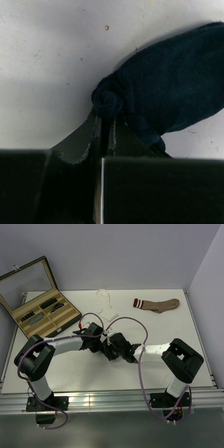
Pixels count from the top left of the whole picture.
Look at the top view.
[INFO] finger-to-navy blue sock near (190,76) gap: 6.6 centimetres.
